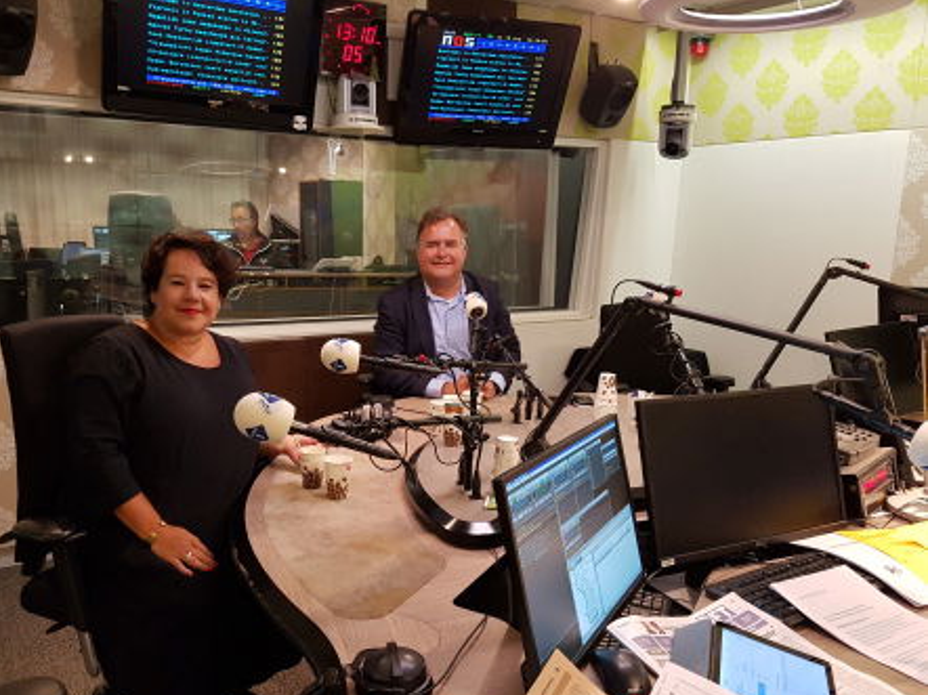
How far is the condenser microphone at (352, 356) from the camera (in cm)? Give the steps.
Edge pixels: (322, 366), (437, 366)
Physical span across the line of sight ≈ 26.9 cm
Apparent span = 437 − 322 = 115 px
Focal length ≈ 790 px
Depth = focal length × physical span ÷ apparent span = 790 × 26.9 ÷ 115 = 184.8 cm
